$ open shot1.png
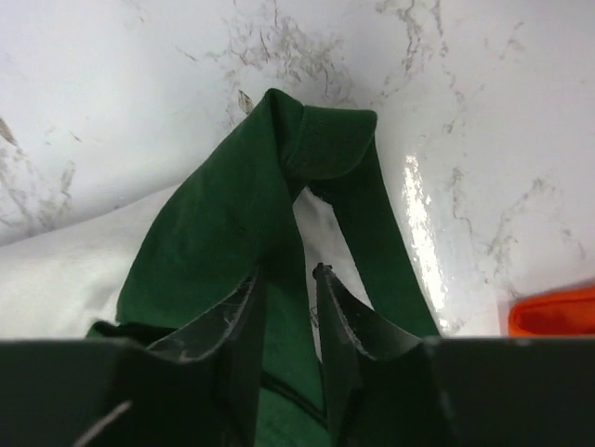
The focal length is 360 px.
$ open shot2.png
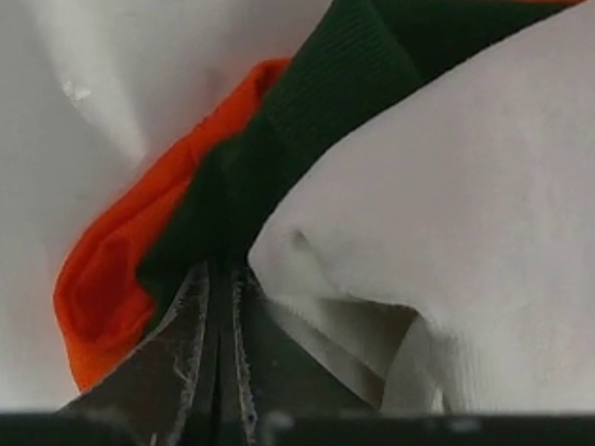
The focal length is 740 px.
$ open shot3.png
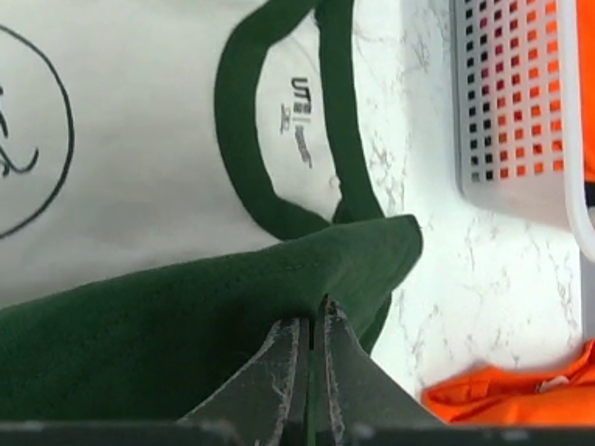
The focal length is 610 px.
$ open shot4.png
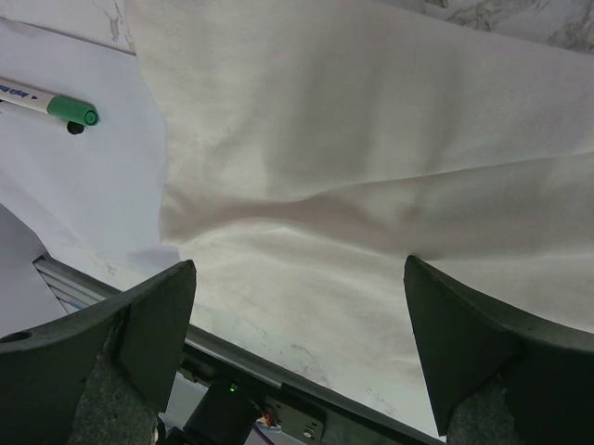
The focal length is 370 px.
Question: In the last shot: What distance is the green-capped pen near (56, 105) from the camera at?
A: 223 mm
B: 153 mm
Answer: A

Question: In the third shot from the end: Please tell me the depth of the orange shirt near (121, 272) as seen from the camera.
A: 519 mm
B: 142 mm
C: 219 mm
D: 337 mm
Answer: B

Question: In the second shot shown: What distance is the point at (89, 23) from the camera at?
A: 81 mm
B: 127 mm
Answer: B

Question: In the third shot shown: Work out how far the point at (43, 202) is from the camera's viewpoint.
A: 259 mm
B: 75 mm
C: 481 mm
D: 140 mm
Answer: A

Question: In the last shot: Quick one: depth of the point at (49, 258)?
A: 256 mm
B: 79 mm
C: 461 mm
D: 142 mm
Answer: C

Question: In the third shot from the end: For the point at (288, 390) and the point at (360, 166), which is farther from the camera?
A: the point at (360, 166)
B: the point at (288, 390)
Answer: A

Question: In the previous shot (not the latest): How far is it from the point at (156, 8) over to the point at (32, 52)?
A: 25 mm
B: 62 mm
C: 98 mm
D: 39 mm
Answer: B

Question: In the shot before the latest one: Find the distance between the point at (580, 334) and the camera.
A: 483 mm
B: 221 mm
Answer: A

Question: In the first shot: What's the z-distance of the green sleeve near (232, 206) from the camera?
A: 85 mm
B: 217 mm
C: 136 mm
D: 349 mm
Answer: C

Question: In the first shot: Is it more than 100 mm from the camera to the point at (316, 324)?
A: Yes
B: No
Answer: A

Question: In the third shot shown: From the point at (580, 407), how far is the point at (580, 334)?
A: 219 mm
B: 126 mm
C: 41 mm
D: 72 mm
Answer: D

